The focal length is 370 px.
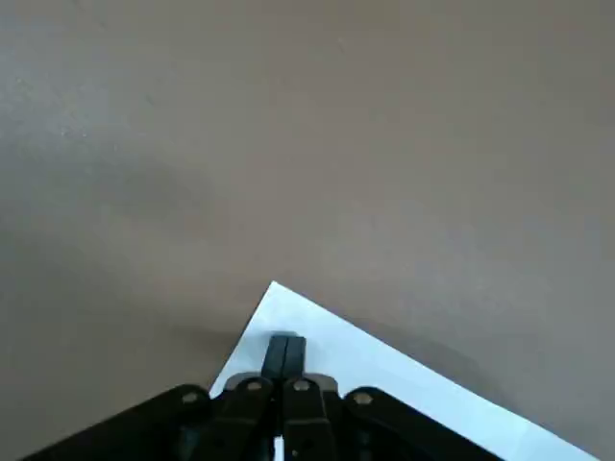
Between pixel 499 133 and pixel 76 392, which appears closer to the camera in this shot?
pixel 76 392

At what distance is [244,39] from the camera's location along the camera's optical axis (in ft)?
0.50

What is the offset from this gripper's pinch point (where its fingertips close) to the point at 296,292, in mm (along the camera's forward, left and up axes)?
(0, -3, 27)

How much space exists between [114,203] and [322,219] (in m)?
0.08

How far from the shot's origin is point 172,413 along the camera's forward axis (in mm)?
96

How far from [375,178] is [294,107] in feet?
0.15

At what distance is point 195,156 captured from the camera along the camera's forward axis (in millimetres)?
149

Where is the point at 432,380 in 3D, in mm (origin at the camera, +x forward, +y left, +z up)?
(166, -55, -65)

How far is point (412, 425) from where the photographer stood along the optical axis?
0.09m

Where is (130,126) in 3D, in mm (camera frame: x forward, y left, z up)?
(145, 70, 43)

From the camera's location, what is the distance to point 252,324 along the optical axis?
153mm

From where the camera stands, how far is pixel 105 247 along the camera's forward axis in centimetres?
14.3

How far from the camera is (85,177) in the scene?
142 mm

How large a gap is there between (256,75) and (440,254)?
0.362ft

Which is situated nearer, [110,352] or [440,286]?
[110,352]

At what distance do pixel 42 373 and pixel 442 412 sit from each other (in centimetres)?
16.6

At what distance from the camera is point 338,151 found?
15.9 centimetres

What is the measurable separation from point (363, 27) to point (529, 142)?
0.09 metres

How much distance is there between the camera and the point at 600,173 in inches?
7.09

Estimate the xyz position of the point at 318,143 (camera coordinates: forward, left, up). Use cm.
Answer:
(15.7, -0.4, 3.9)

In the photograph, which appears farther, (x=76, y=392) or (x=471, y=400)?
(x=471, y=400)

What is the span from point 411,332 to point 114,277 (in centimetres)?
12.5

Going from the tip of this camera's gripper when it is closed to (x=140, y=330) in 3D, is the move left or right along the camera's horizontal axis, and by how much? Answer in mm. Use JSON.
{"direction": "left", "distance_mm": 58}

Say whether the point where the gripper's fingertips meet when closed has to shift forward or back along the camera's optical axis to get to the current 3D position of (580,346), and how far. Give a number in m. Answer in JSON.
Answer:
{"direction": "forward", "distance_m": 0.023}

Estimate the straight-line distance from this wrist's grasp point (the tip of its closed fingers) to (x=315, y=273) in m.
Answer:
0.04
